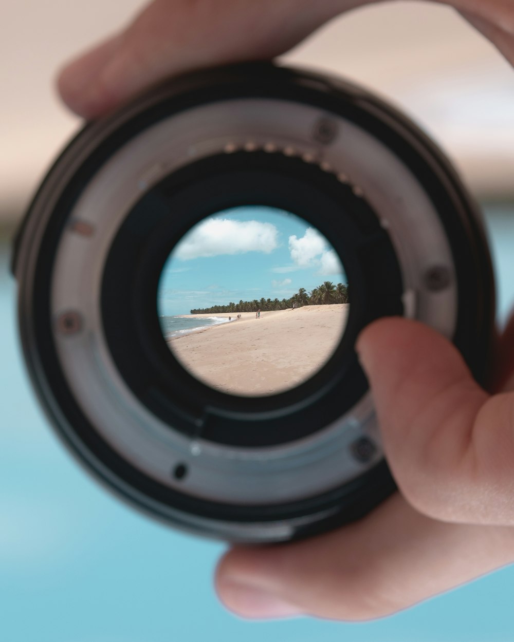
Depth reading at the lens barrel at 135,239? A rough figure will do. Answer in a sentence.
Seen from the camera, the lens barrel at 135,239 lies at a depth of 13 centimetres.

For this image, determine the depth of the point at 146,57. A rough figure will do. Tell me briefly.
The point at 146,57 is at a depth of 14 centimetres.

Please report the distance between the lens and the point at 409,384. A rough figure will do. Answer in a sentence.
The range from the camera to the point at 409,384 is 12 centimetres.

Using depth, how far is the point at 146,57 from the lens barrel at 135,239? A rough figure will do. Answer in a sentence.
The lens barrel at 135,239 lies at a distance from the point at 146,57 of about 3 centimetres.

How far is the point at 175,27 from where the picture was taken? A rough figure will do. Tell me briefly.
The camera depth at the point at 175,27 is 13 centimetres.

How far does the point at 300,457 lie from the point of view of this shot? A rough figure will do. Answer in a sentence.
Looking through the camera, the point at 300,457 is about 13 centimetres away.

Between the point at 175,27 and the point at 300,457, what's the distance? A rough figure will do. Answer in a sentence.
Measured in 3D, the distance from the point at 175,27 to the point at 300,457 is 7 centimetres.

